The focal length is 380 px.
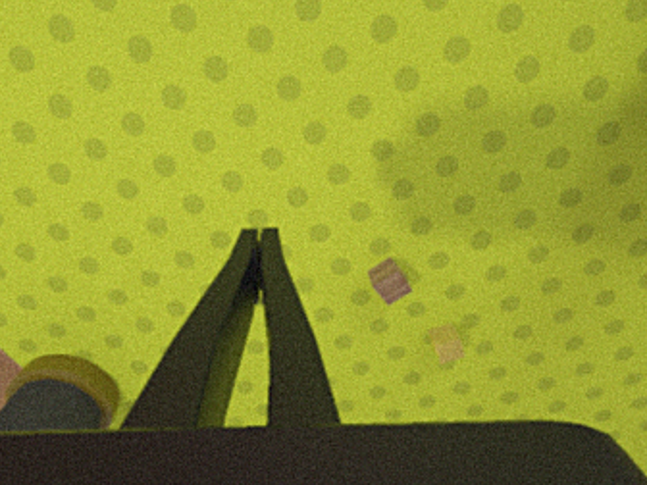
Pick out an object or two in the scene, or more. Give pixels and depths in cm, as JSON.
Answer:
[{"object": "block", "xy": [389, 281], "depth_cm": 28.0}]

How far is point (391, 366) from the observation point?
0.347 meters

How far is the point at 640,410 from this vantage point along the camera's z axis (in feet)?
1.284

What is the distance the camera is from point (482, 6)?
219 millimetres

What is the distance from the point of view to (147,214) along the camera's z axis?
0.263 meters

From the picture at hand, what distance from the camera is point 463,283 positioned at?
311 mm

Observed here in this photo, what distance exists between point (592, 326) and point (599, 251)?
71 millimetres

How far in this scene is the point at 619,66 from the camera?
243 millimetres

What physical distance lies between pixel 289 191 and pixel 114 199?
124 millimetres

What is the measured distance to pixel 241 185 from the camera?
0.848ft

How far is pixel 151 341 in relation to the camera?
12.45 inches

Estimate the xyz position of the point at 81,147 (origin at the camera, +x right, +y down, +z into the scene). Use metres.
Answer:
(-0.163, -0.064, 0.237)

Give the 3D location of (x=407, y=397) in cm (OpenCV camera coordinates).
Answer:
(7.2, 13.8, 36.5)
